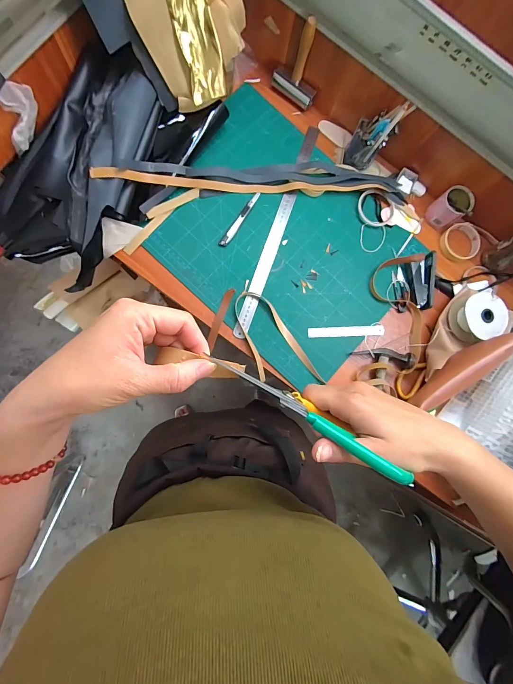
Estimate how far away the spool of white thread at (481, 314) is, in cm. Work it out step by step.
Edges: (446, 317), (509, 317)
Actual span across the view ≈ 13.6 cm
Span in the image = 509 − 446 = 63 px
Focal length ≈ 310 px
Distance = focal length × actual span ÷ span in the image = 310 × 13.6 ÷ 63 = 66.9 cm
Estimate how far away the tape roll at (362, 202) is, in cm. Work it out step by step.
Edges: (374, 189), (374, 227)
Actual span across the view ≈ 8.7 cm
Span in the image = 227 − 189 = 38 px
Distance = focal length × actual span ÷ span in the image = 310 × 8.7 ÷ 38 = 71.0 cm
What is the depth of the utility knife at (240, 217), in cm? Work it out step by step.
Edges: (259, 193), (220, 247)
Actual span across the view ≈ 14.6 cm
Span in the image = √((259 − 220)² + (247 − 193)²) = 67 px
Distance = focal length × actual span ÷ span in the image = 310 × 14.6 ÷ 67 = 67.6 cm
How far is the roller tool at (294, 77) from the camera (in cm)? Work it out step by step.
Edges: (305, 19), (305, 110)
Actual span across the view ≈ 19.1 cm
Span in the image = 110 − 19 = 91 px
Distance = focal length × actual span ÷ span in the image = 310 × 19.1 ÷ 91 = 65.1 cm
